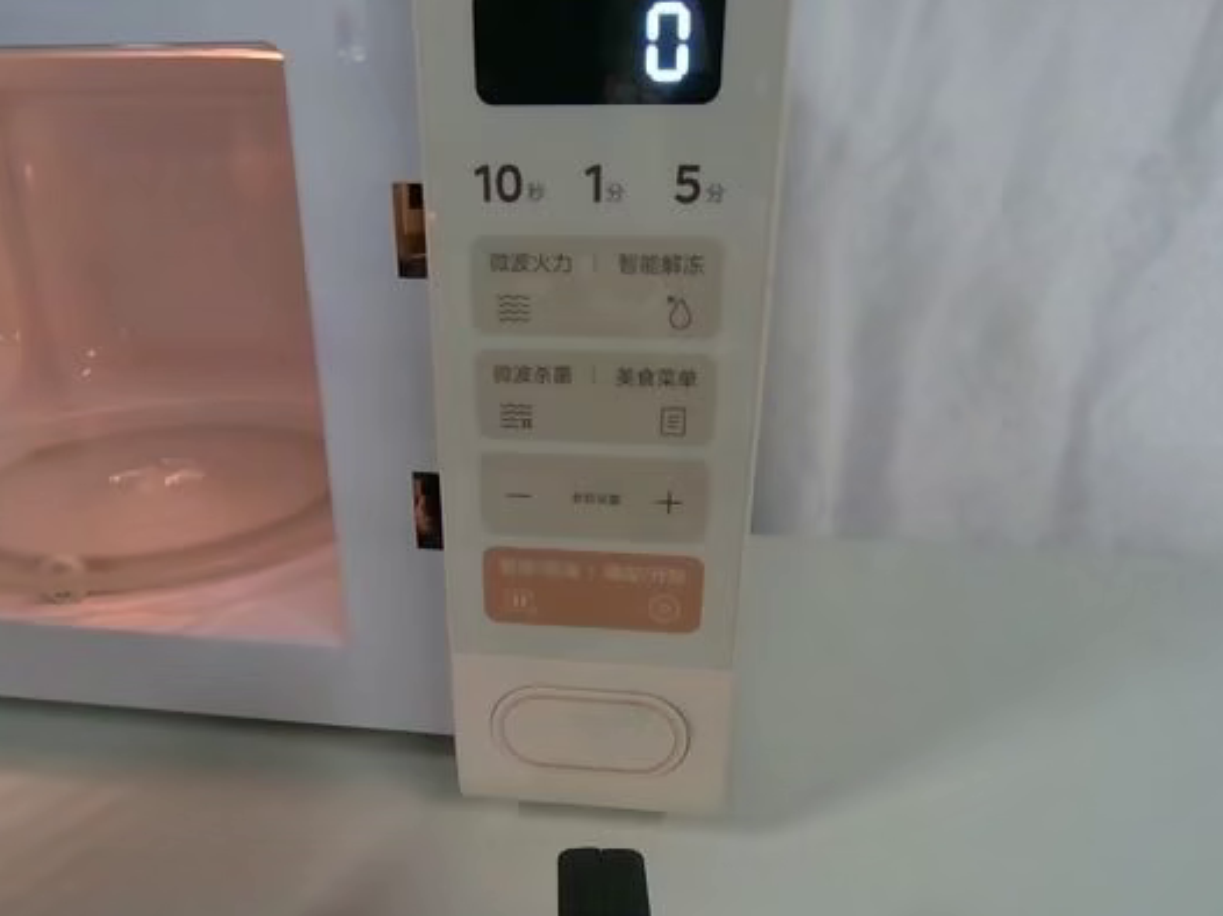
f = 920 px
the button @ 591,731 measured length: 6 centimeters
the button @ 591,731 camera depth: 26 centimeters
